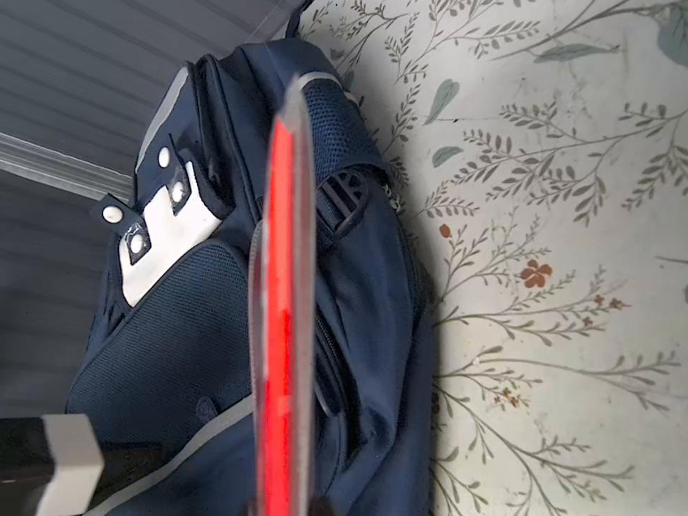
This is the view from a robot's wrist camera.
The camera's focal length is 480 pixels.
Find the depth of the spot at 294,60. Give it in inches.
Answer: around 14.5 inches
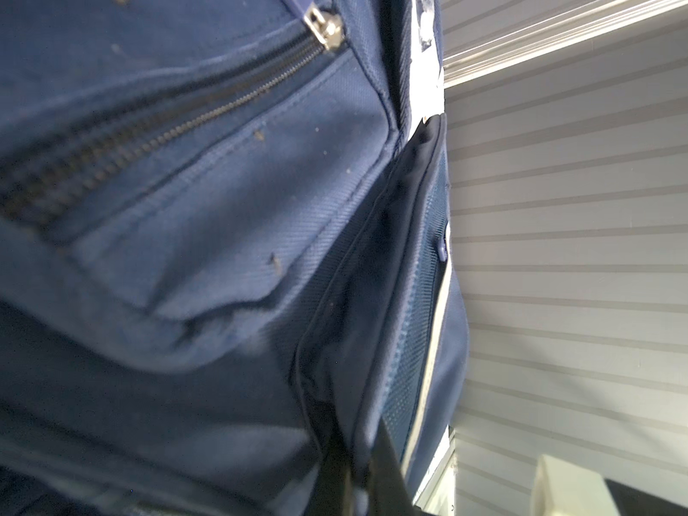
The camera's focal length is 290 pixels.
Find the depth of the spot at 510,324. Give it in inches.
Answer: around 21.8 inches
